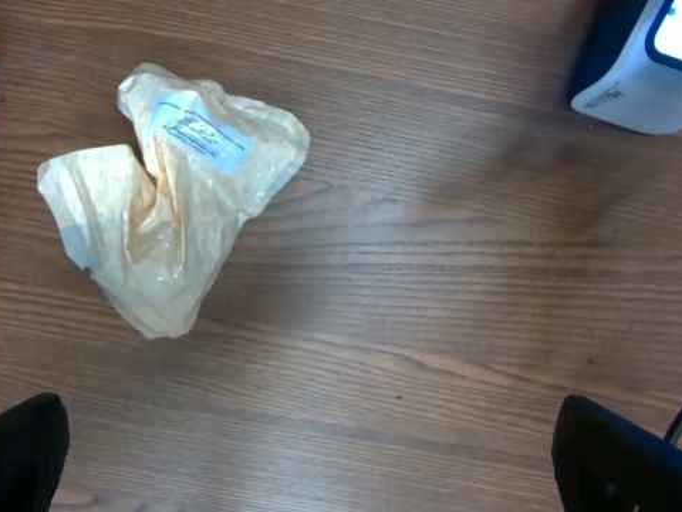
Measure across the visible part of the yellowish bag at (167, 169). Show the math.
True size ≈ 15.9 cm
Endpoints: (94, 278), (222, 90)
Size in the image = √((222 - 94)² + (278 - 90)²) = 227 px
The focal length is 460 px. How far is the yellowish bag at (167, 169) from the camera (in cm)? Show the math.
Depth = focal length × true size / size in the image = 460 × 15.9 / 227 = 32.2 cm
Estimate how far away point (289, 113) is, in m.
0.338
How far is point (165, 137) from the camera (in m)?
0.304
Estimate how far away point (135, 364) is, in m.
0.372
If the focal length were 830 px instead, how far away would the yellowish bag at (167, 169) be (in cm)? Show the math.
Depth = focal length × true size / size in the image = 830 × 15.9 / 227 = 58.1 cm
